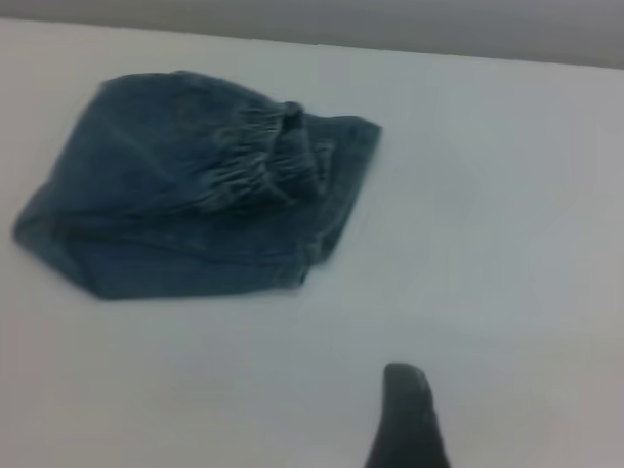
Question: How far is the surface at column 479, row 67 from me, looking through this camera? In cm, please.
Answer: Around 72.8cm.

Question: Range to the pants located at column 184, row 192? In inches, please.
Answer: Roughly 22.6in from the viewpoint.

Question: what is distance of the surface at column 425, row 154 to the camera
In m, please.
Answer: It's roughly 0.637m from the lens.

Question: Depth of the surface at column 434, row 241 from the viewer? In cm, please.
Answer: Depth: 56.5cm.

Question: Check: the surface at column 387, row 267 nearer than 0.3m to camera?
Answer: No

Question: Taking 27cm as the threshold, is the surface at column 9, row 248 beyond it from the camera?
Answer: Yes

